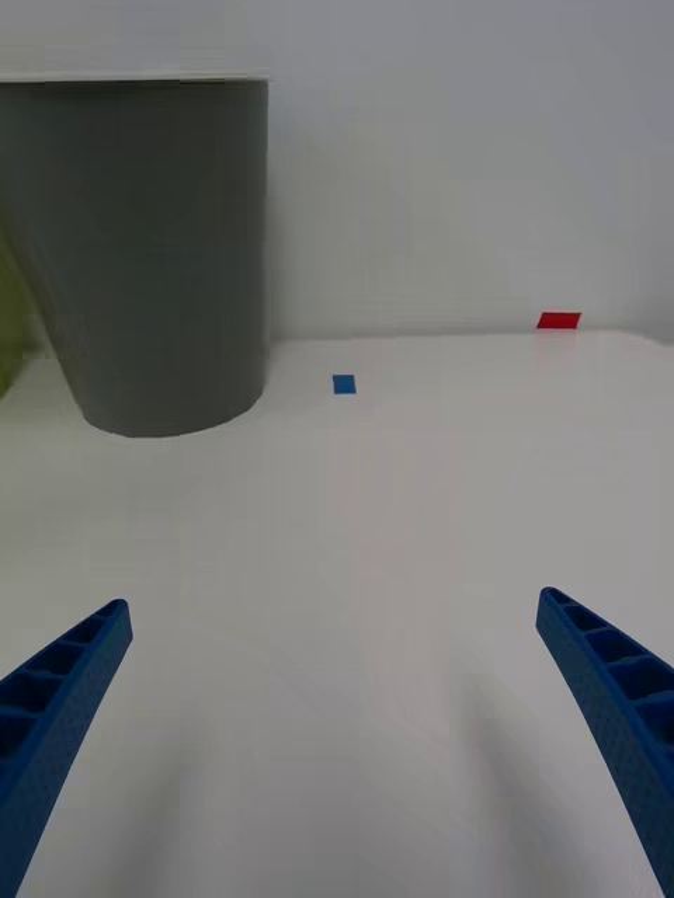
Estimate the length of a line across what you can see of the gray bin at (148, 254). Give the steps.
Real span ~ 23.1 cm
Edge pixels: (134, 80), (134, 437)
Span in the image = 437 - 80 = 357 px
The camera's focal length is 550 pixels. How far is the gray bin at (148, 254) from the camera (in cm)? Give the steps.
Distance = focal length * real span / span in the image = 550 * 23.1 / 357 = 35.6 cm
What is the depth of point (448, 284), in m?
0.559
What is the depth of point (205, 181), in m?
0.329
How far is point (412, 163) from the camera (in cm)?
48.8
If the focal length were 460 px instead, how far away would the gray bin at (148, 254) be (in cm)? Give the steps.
Distance = focal length * real span / span in the image = 460 * 23.1 / 357 = 29.8 cm
